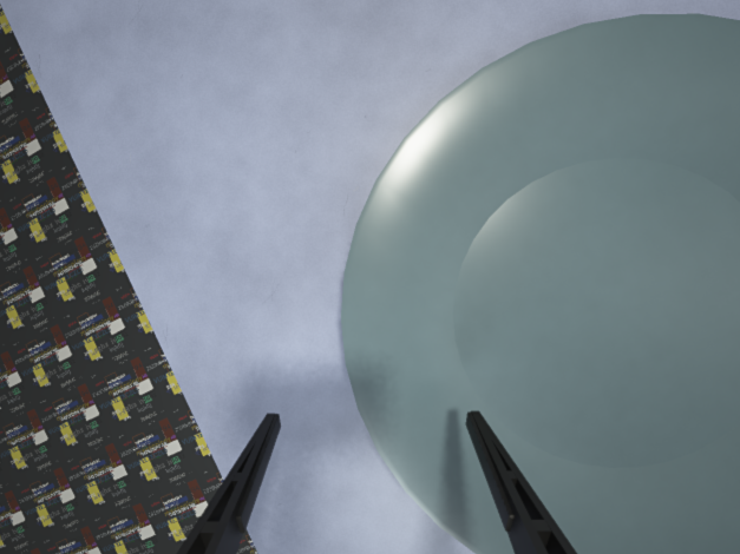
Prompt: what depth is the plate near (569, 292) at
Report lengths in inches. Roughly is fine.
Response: Around 5 inches.

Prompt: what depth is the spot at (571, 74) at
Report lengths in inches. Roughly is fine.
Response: Around 5 inches.

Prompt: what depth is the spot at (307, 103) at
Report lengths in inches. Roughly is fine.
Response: Around 6 inches.

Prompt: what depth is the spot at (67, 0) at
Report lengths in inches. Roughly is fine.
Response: Around 6 inches.

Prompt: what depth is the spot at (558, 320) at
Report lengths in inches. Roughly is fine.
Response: Around 5 inches.

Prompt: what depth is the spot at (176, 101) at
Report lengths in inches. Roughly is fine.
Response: Around 6 inches.

